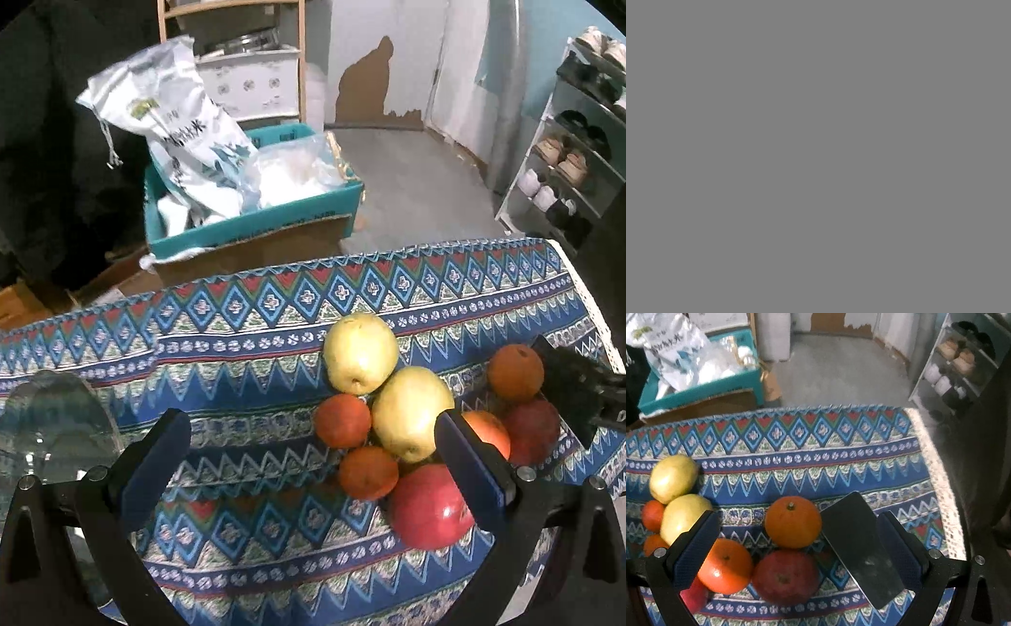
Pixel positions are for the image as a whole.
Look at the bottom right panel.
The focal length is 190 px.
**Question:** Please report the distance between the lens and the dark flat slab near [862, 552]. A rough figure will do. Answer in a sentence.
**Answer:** The depth of the dark flat slab near [862, 552] is 22 cm.

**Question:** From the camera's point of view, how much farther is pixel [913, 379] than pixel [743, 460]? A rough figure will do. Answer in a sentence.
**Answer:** The depth of pixel [913, 379] exceeds that of pixel [743, 460] by 81 cm.

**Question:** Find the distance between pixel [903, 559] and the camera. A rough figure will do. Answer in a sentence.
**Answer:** As far as I can tell, pixel [903, 559] is 8 cm from the camera.

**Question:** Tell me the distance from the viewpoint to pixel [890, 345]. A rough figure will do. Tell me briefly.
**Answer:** The camera's distance to pixel [890, 345] comes out to 125 cm.

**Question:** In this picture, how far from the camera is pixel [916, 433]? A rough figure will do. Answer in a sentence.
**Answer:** Relative to the camera, pixel [916, 433] sits at a depth of 29 cm.

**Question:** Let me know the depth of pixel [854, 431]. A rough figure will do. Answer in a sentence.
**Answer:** Relative to the camera, pixel [854, 431] sits at a depth of 29 cm.

